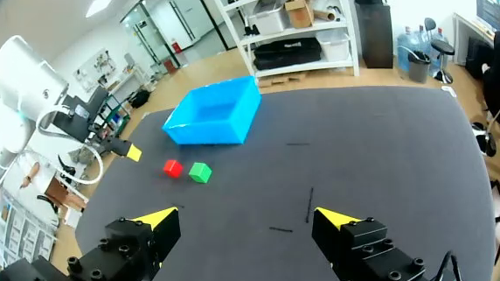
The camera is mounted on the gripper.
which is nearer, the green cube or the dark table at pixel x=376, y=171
the dark table
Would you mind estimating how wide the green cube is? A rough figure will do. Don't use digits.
five centimetres
